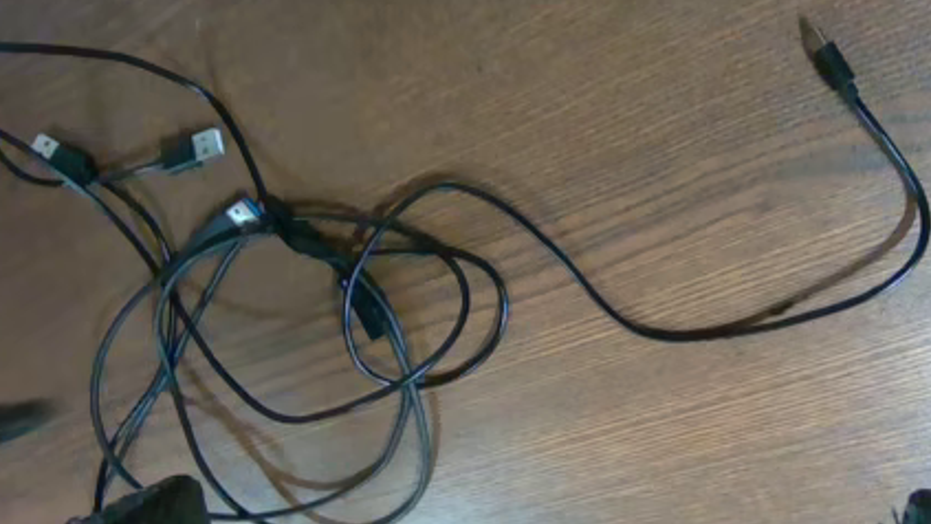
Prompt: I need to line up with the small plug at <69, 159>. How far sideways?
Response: left 0.25 m

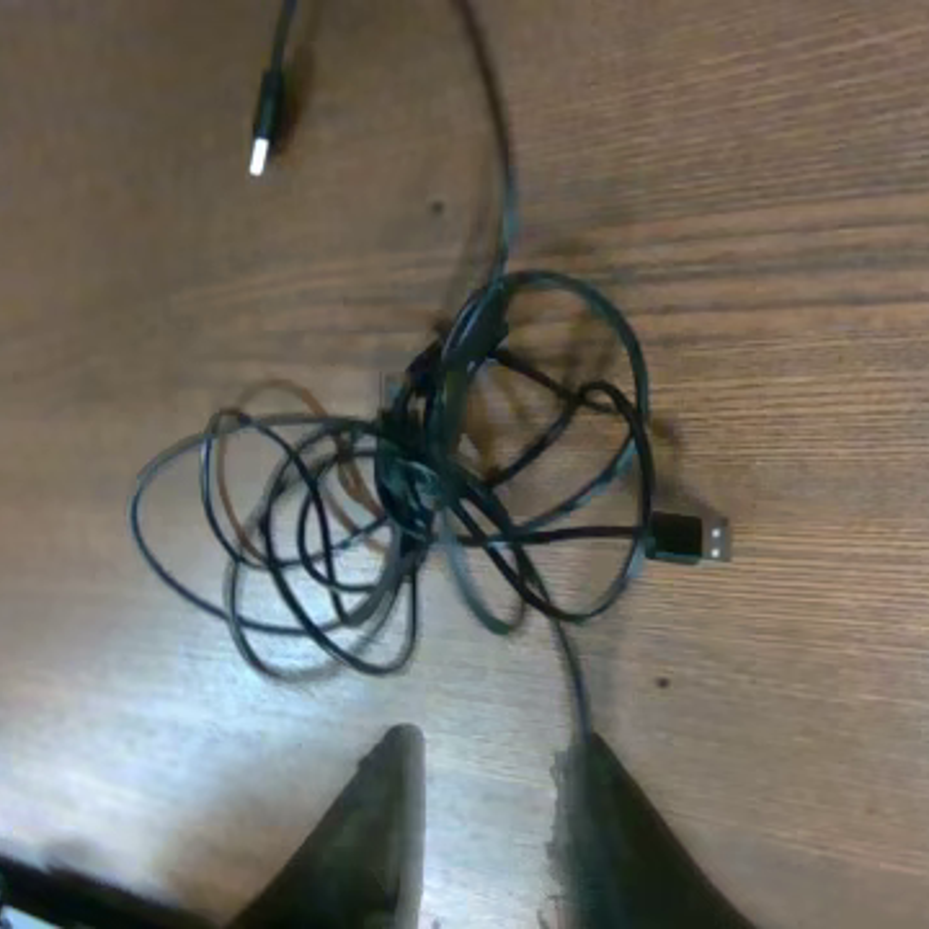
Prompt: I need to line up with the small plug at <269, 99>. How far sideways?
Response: left 0.08 m

